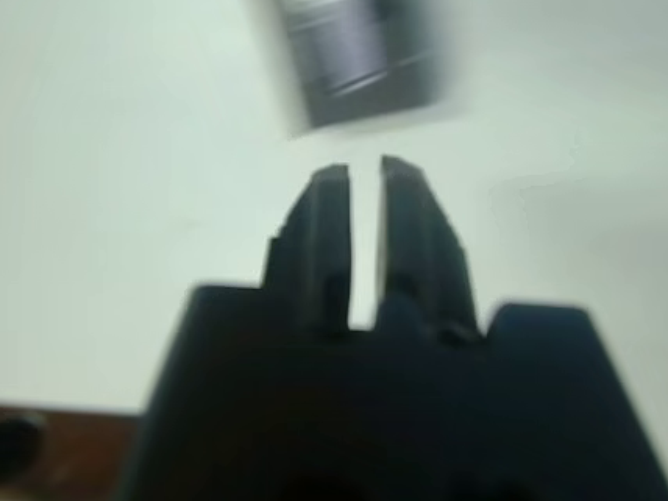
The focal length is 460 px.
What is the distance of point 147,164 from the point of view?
0.751 feet

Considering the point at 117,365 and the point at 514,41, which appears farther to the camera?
the point at 117,365

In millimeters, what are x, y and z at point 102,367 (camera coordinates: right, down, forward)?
(-139, 70, 294)

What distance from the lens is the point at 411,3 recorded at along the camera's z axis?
0.166m

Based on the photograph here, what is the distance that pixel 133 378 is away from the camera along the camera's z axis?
289mm

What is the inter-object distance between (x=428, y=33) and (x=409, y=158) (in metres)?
0.049

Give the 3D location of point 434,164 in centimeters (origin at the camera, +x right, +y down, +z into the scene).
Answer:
(4.1, -3.5, 18.5)

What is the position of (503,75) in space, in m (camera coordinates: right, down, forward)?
(0.064, -0.066, 0.165)

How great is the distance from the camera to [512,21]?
0.158 meters

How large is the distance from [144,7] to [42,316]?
19.7 cm

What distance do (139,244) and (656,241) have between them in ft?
0.783

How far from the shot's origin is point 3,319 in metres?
0.306

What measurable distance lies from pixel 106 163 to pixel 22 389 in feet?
0.620

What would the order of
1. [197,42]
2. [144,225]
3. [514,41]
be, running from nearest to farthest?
[514,41] < [197,42] < [144,225]

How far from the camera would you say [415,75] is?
0.572 ft

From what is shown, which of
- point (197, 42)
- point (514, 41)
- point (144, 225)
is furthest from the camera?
point (144, 225)

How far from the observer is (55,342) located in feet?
0.979

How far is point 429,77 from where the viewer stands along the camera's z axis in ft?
0.569

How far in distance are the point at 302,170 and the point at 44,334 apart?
208 millimetres

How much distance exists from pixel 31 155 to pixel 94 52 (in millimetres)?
72

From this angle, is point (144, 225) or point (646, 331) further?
point (144, 225)

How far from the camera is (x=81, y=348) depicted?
0.293 m
